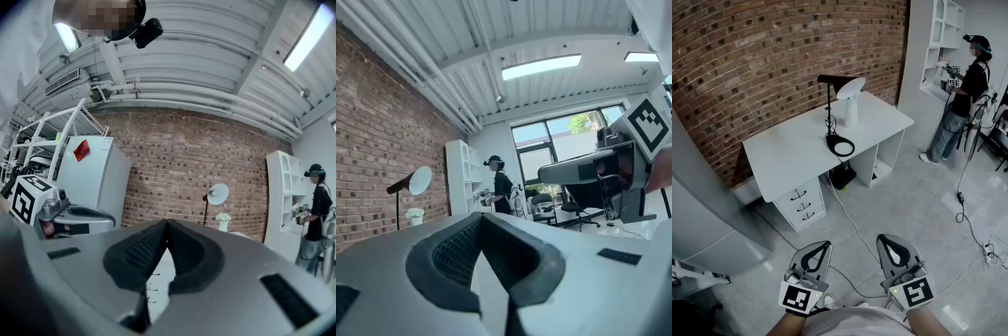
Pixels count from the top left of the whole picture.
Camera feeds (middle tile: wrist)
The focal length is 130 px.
Q1. How much further from the lens than the spot at (599, 146) is the lamp at pixel (411, 182) (cm)?
A1. 32 cm

Q2. What's the spatial distance between the spot at (599, 146) and the lamp at pixel (411, 182) (cm)?
A2. 66 cm

Q3. how about the spot at (442, 88), is it farther than 80 cm from the camera
A3. yep

Q4. What depth would a depth sensor at the camera report for the spot at (566, 64) (cm)?
A4. 150 cm

Q5. Depth-wise, which is further back, the spot at (556, 90) or the spot at (499, 174)?
A5. the spot at (556, 90)

